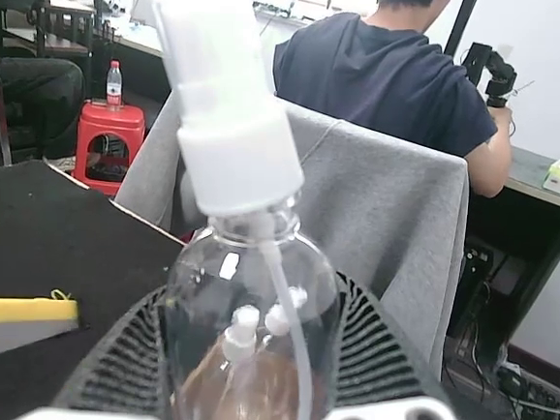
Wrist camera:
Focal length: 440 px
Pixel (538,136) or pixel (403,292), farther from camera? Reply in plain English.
Of pixel (538,136) and pixel (403,292), the camera is farther from pixel (538,136).
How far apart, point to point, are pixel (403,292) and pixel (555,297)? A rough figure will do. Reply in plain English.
A string stretched from pixel (403,292) to pixel (555,297) would measure 1.5m.
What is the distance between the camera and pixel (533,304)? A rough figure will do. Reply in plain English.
The distance from the camera to pixel (533,304) is 1.8m.
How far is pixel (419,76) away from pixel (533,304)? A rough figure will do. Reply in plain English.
The segment joining pixel (419,76) and pixel (533,304) has a length of 1.4m.
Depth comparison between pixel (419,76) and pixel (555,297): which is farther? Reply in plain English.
Depth comparison of pixel (419,76) and pixel (555,297): the farther is pixel (555,297).
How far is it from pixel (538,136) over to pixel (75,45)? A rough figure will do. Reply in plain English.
distance from pixel (538,136) to pixel (75,45) is roughly 2.2m
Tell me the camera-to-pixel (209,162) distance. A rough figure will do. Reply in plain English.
Measured from the camera, pixel (209,162) is 0.1m away.
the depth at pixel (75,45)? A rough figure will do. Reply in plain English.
Relative to the camera, pixel (75,45) sits at a depth of 2.2m.
